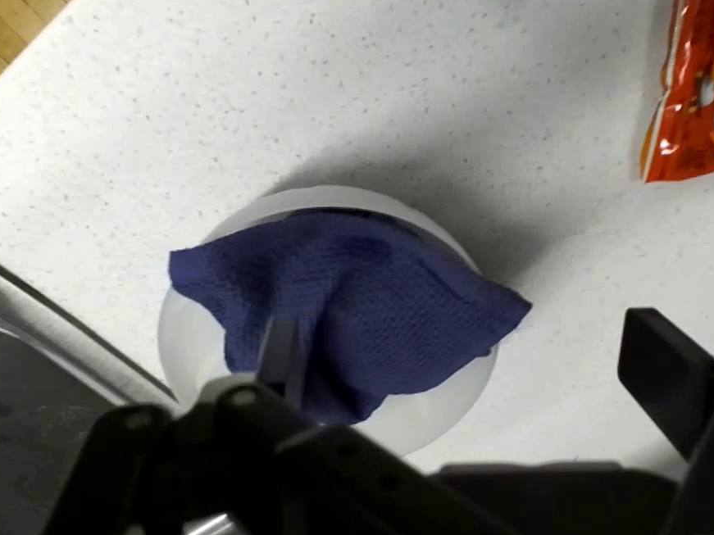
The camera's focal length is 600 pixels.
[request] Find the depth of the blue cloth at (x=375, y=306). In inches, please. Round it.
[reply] 14 inches from the camera.
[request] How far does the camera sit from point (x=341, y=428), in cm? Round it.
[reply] 10 centimetres from the camera.
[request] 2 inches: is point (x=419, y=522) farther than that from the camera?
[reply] Yes.
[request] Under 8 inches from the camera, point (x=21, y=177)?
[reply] No.
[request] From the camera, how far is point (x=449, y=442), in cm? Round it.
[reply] Around 51 centimetres.
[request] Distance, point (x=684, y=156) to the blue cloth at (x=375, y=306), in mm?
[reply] About 203 millimetres, straight-line.
